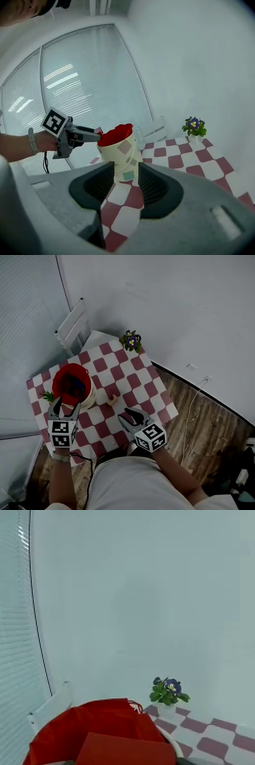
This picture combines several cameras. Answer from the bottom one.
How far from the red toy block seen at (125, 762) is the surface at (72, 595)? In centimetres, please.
Approximately 95 centimetres.

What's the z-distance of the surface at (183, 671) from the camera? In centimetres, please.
81 centimetres from the camera.

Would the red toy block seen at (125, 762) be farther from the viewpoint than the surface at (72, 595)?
no

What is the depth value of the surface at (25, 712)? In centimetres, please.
The depth is 48 centimetres.

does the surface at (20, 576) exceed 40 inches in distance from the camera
no

